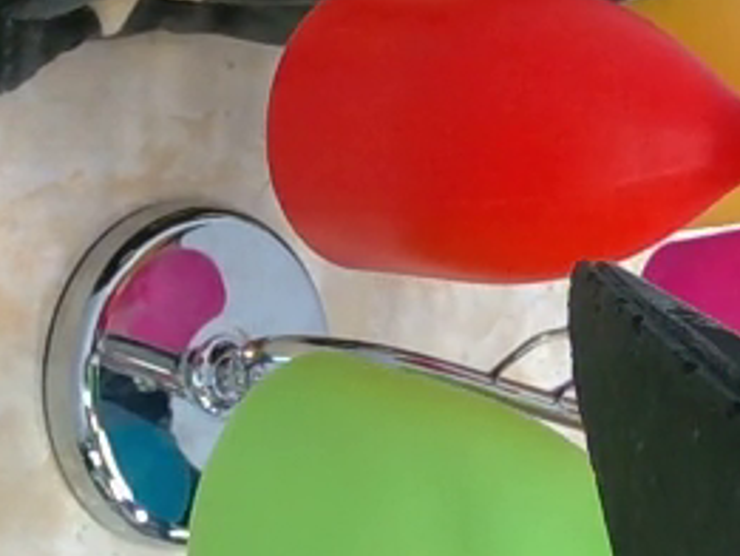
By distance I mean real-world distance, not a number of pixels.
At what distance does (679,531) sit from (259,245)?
0.384 metres

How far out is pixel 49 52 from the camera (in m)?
0.367

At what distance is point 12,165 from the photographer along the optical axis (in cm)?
41.9

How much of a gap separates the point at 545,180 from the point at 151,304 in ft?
0.793

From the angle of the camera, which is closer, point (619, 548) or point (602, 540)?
point (619, 548)

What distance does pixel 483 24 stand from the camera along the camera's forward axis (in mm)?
262

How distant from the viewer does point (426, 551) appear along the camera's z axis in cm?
24.2

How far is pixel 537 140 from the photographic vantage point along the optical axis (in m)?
0.246

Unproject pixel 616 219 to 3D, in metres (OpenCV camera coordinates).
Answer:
(0.052, -0.013, 0.246)

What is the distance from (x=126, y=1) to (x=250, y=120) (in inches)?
5.44

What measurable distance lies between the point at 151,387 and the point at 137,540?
0.201 feet

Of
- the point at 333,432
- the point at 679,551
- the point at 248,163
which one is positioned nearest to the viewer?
the point at 679,551

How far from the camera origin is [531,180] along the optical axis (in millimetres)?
248

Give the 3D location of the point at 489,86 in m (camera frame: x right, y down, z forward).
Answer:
(0.027, -0.044, 0.252)

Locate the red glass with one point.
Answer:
(537, 134)

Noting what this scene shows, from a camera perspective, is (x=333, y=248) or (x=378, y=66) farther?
(x=333, y=248)

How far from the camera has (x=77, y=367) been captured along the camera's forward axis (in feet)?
1.401

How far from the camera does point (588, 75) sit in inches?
9.62
